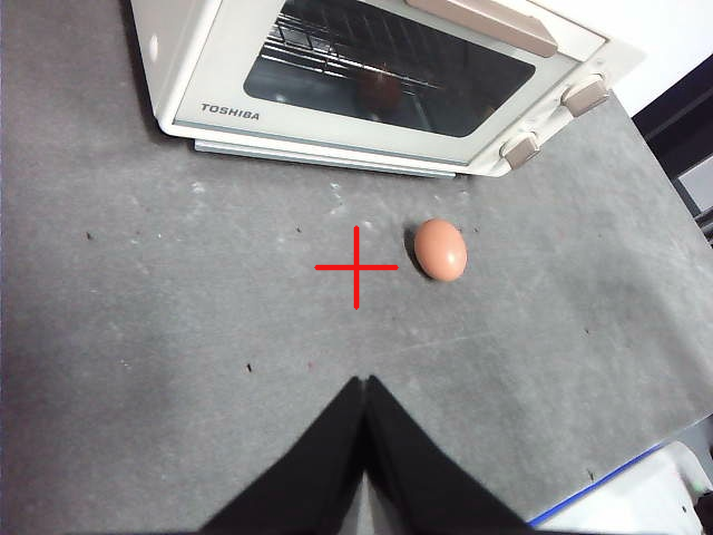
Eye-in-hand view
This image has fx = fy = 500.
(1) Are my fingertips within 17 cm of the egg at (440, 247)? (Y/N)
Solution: N.
